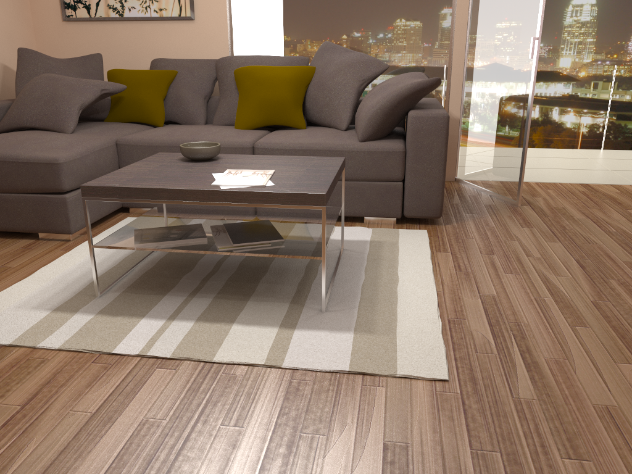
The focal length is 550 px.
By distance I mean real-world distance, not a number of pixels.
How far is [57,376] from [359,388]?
1104 millimetres

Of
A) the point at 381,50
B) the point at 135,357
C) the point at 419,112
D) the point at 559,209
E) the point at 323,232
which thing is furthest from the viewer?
the point at 381,50

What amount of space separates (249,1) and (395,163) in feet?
7.57

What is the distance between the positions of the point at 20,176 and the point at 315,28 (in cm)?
277

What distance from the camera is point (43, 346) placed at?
2.19 metres

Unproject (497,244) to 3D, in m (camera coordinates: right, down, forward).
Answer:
(1.12, 0.05, 3.36)

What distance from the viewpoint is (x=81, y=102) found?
12.8 ft

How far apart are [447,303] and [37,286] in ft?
6.67

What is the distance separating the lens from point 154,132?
402 cm

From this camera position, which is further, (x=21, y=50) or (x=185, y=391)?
(x=21, y=50)

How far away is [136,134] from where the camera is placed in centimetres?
397

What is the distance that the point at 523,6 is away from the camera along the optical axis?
155 inches

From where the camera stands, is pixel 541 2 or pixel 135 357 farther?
pixel 541 2

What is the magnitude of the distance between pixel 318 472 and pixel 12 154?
2.80 meters

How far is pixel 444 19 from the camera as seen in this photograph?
465 centimetres

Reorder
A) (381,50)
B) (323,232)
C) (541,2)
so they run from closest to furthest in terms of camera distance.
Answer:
1. (323,232)
2. (541,2)
3. (381,50)

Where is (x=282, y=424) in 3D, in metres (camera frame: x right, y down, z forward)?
(-0.11, 0.60, 1.74)

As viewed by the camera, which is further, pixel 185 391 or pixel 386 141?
pixel 386 141

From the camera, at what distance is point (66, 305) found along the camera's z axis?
8.33ft

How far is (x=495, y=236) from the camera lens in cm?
351

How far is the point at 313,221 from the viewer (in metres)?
2.90

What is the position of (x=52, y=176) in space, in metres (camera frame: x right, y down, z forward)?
(-1.58, -0.36, 3.29)

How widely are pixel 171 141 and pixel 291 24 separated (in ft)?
5.86
